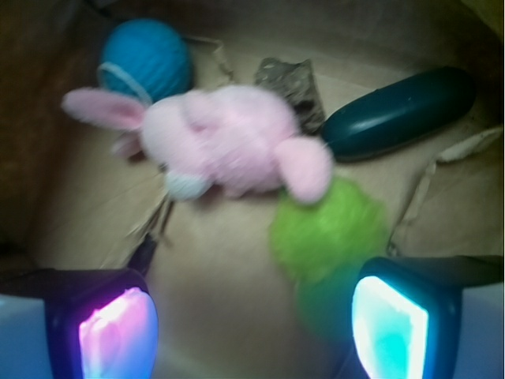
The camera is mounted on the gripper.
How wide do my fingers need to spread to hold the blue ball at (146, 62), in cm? 3.9 cm.
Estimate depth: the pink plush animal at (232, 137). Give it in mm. 89 mm.
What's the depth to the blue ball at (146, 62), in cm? 10.7 cm.
